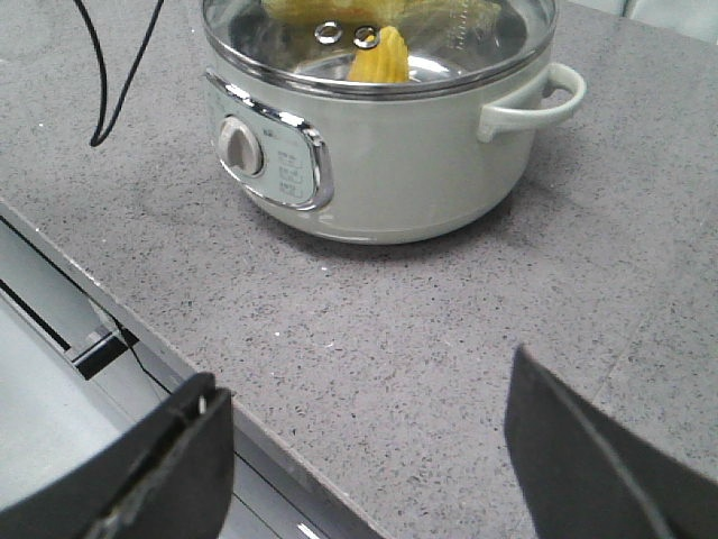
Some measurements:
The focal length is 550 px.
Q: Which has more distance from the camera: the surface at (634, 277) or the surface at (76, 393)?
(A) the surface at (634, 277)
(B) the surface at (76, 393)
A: (B) the surface at (76, 393)
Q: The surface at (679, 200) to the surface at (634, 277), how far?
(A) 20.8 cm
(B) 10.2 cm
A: (B) 10.2 cm
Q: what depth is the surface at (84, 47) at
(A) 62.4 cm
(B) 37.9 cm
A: (A) 62.4 cm
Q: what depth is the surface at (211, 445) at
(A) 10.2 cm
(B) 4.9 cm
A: (A) 10.2 cm
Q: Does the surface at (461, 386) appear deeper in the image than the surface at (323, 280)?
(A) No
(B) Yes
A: (A) No
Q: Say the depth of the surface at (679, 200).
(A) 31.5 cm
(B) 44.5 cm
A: (B) 44.5 cm
